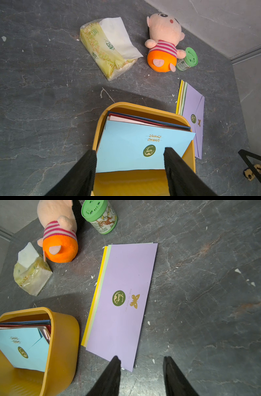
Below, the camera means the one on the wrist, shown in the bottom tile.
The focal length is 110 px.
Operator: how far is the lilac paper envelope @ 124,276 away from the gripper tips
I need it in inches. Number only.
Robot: 6.6
